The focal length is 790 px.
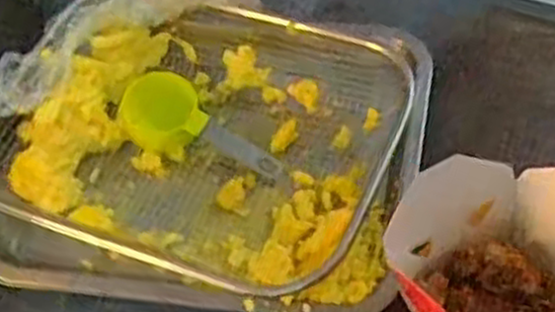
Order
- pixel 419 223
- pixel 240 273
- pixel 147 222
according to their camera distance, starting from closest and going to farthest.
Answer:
pixel 419 223 → pixel 240 273 → pixel 147 222

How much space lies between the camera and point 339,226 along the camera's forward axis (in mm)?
524

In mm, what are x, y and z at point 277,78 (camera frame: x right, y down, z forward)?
(1, -60, 627)

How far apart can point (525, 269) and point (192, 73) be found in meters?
0.311

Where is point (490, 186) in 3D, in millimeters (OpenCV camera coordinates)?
(132, 18, 480)

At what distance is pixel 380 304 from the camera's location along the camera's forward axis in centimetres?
51.5

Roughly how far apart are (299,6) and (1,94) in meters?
0.264

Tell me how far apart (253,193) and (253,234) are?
0.038 metres

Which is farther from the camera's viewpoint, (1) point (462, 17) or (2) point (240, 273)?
(1) point (462, 17)

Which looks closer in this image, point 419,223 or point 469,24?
point 419,223

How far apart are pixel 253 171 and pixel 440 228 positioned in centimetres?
17.2

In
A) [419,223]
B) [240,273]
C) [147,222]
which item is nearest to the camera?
[419,223]

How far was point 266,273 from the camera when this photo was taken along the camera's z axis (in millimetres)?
531

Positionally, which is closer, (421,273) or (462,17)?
(421,273)

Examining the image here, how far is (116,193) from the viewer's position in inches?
24.25

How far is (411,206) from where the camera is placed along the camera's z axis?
0.483 metres

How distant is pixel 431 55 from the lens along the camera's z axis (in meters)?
0.634

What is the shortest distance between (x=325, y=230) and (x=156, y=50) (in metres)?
0.237

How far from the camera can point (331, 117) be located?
60.5 cm

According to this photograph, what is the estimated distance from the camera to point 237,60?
64.1cm

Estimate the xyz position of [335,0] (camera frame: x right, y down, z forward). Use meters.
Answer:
(0.053, -0.139, 0.715)

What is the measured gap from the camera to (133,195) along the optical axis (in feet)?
2.011

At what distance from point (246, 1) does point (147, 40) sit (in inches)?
3.94
